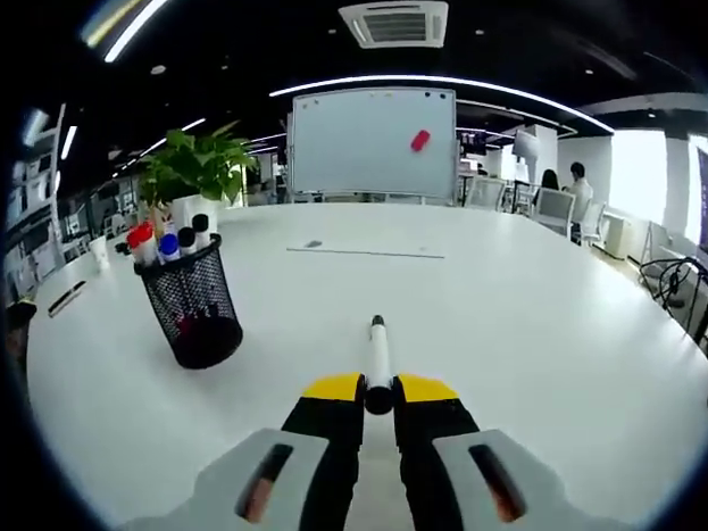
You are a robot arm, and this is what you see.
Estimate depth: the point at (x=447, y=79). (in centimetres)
Around 270.6 centimetres.
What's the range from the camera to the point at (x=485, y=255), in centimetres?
Depth: 39.8 centimetres.
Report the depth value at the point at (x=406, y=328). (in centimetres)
Roughly 22.4 centimetres.
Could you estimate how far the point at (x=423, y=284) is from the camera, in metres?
The point at (x=423, y=284) sits about 0.306 metres away.
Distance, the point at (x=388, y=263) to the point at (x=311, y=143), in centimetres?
Roughly 110.4 centimetres.
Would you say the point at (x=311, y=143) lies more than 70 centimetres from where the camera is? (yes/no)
yes
